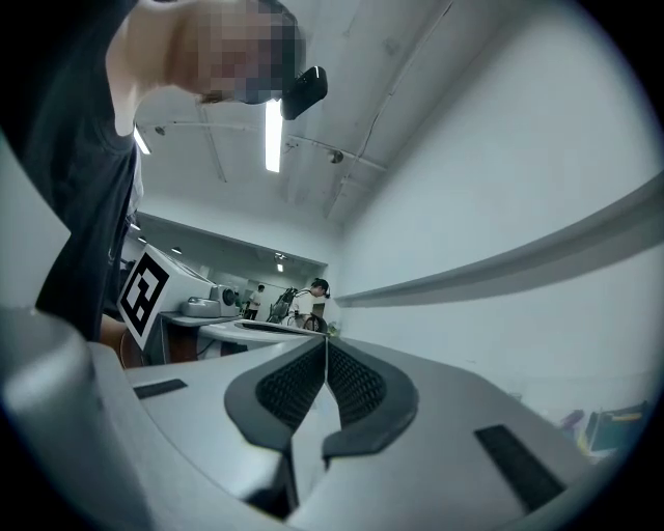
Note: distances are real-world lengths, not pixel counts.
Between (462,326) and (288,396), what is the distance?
109.0 cm

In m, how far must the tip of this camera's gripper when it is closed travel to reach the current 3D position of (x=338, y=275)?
2.870

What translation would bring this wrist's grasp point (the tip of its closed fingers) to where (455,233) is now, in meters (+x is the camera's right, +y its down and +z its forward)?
(0.777, -0.218, 0.682)

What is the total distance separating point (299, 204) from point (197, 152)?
2.495 metres

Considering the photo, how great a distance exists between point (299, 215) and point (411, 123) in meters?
2.594

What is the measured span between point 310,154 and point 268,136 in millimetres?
778

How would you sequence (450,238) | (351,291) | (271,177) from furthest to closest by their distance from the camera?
(271,177) > (351,291) > (450,238)

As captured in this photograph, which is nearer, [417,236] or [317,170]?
[417,236]

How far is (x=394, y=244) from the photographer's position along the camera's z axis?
142.8 centimetres

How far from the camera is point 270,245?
3021 mm

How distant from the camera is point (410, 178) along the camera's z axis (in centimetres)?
136.1

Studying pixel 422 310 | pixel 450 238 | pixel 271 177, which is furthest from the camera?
pixel 271 177

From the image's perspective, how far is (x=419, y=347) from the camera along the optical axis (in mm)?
976

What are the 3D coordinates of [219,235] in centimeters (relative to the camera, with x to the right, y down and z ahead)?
(-223.3, -51.9, 282.6)

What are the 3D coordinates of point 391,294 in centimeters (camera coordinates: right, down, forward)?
(64.1, 33.3, 150.9)

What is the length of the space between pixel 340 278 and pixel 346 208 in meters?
1.370

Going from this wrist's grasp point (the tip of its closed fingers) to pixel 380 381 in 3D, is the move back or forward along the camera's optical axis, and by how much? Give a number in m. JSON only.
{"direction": "back", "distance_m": 0.047}

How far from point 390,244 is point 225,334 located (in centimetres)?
158.4

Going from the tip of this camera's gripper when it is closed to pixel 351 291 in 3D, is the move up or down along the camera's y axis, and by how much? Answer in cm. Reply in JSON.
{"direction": "down", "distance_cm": 38.1}

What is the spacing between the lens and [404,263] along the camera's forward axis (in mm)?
1228

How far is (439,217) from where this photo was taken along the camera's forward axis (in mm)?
942

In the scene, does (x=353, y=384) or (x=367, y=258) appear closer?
(x=353, y=384)

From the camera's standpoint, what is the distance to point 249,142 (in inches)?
82.08

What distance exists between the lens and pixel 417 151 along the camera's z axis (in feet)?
4.213

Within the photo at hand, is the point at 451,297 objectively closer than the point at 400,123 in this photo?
Yes

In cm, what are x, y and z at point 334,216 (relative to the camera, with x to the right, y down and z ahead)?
(13.3, -97.0, 330.1)

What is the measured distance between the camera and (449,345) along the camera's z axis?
754 millimetres
